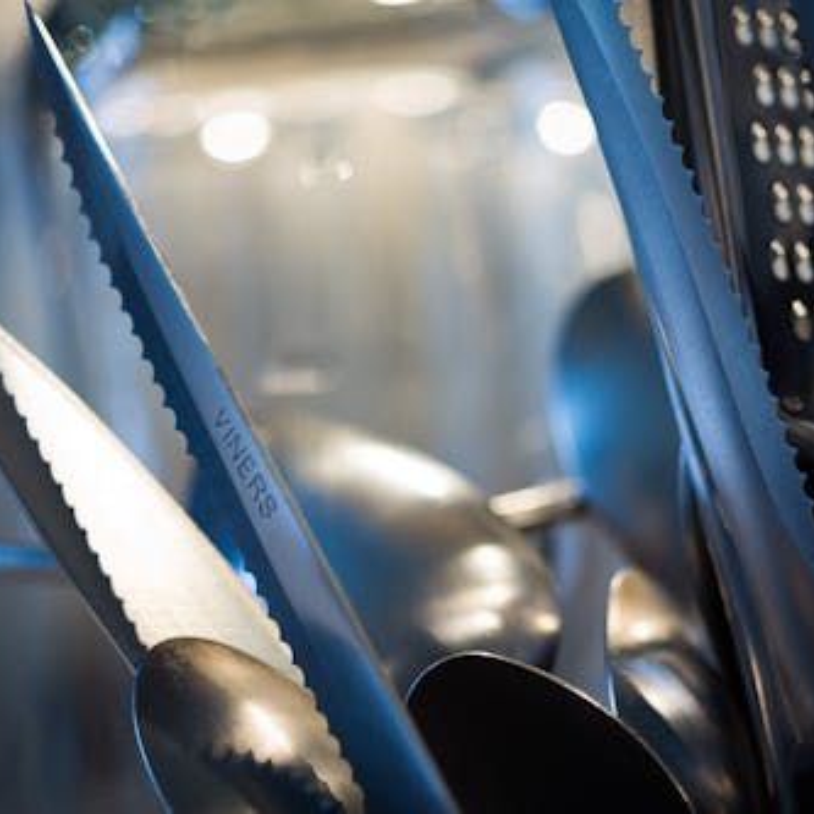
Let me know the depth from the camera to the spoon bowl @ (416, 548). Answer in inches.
15.4 inches
